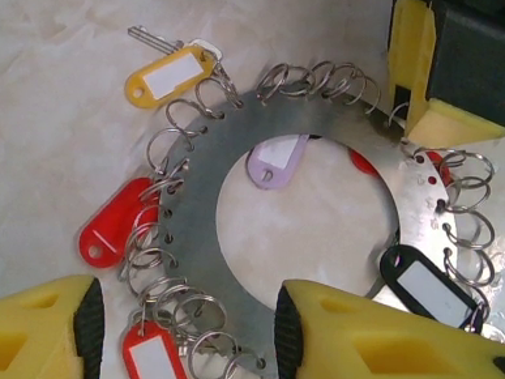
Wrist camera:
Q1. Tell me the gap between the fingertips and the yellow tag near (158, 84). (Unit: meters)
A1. Around 0.184 m to the yellow tag near (158, 84).

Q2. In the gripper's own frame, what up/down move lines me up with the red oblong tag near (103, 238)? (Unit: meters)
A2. Move 0.083 m down.

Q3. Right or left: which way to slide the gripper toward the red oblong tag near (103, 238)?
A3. My answer: left.

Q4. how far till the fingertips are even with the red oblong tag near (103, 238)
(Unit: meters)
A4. Roughly 0.118 m ahead of the tips.

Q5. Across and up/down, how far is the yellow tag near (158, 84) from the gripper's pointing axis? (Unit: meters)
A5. It's 0.016 m left and 0.032 m down.

